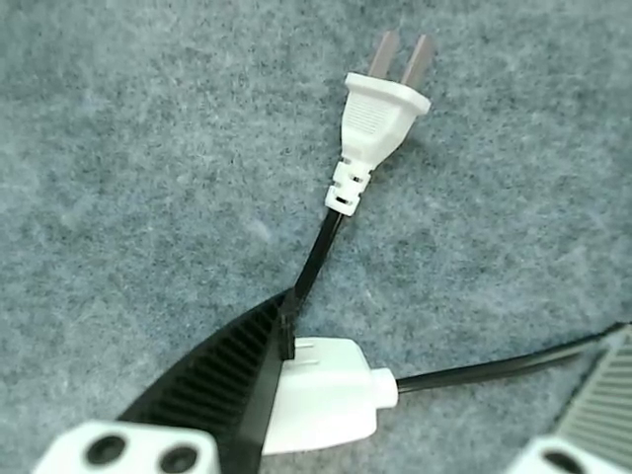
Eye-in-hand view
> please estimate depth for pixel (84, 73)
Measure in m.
0.143 metres.
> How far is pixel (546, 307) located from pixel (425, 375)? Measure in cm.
4.2 centimetres.
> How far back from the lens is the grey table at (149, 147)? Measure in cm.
14.2 centimetres.
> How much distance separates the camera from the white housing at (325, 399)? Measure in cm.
11.3 centimetres.
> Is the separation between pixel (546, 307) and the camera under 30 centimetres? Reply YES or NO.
YES.
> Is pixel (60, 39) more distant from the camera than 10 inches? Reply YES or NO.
NO.
